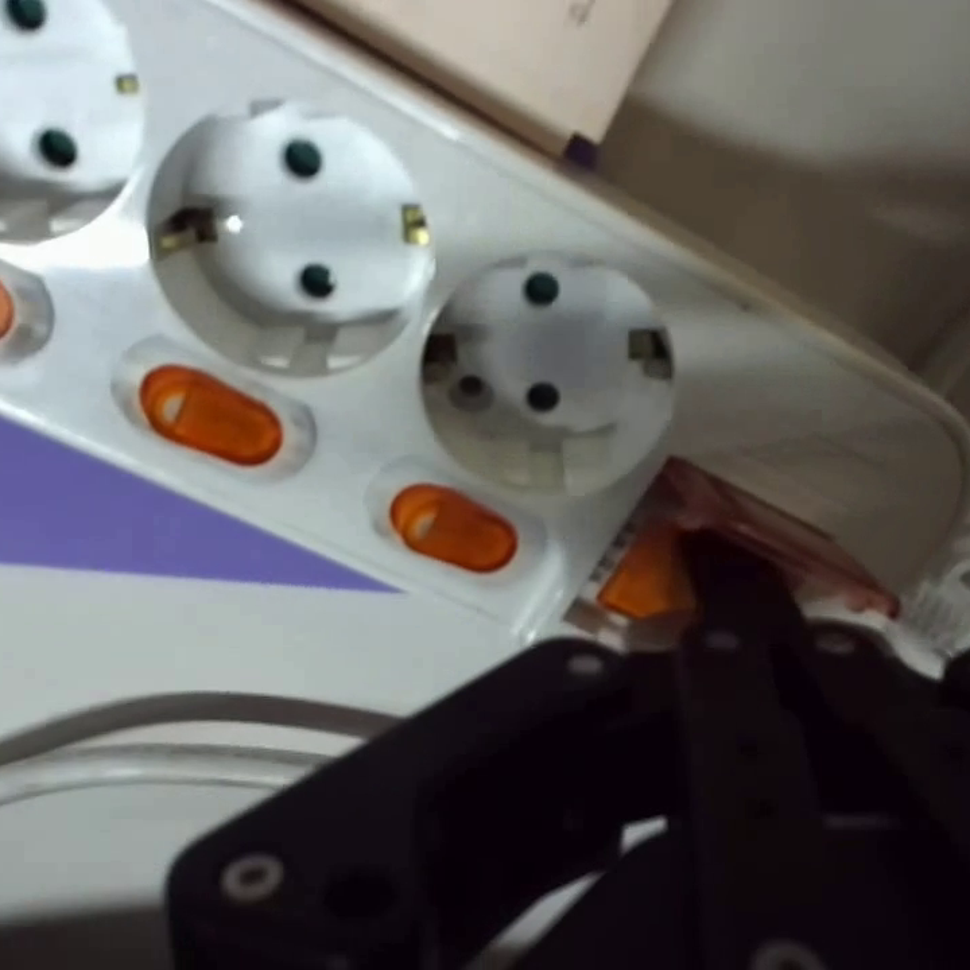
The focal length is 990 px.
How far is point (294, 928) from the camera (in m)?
0.082
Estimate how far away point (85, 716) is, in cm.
22.7
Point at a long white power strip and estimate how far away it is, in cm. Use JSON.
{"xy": [113, 206], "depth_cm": 13.7}
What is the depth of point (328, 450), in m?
0.158
